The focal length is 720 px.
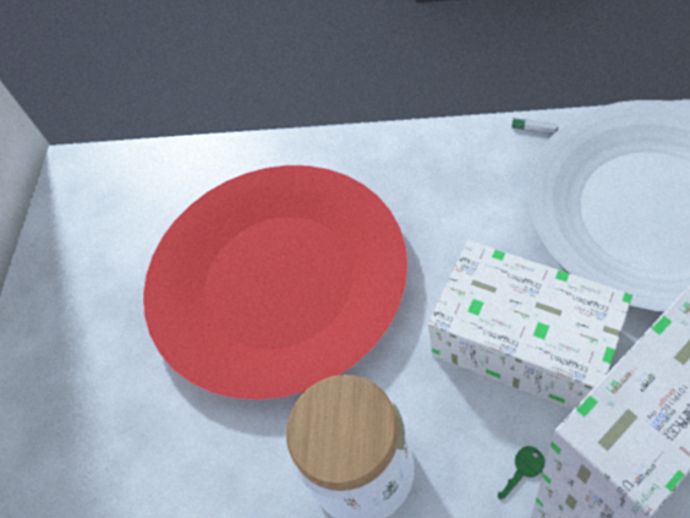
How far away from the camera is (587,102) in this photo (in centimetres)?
177.0

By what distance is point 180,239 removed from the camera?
682mm

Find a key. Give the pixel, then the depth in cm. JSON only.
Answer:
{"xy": [524, 468], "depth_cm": 54.0}

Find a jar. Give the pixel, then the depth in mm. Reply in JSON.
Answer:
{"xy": [350, 448], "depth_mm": 464}

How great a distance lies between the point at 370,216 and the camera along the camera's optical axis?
0.663m

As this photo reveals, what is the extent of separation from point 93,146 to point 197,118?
1.195 m

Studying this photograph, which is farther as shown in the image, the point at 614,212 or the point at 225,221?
the point at 225,221

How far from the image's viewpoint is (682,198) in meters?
0.633

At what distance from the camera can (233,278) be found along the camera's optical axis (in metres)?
0.666

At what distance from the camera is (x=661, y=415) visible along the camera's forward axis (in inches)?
13.62

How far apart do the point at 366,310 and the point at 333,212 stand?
0.363 ft

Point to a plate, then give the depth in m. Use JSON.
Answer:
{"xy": [274, 282], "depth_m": 0.657}

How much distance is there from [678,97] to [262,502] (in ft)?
5.197

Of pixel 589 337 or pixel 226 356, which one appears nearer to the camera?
pixel 589 337

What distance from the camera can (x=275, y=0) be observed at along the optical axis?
2148mm

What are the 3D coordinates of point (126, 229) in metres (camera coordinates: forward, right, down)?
(0.719, -0.211, -0.029)

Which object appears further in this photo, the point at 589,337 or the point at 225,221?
the point at 225,221

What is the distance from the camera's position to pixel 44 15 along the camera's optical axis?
7.443 ft

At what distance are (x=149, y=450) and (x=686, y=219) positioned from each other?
49.6cm

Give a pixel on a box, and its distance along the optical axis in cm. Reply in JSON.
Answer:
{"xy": [673, 397], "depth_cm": 34.9}

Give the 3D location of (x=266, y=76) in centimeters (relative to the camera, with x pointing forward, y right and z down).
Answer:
(198.7, -21.6, -50.1)
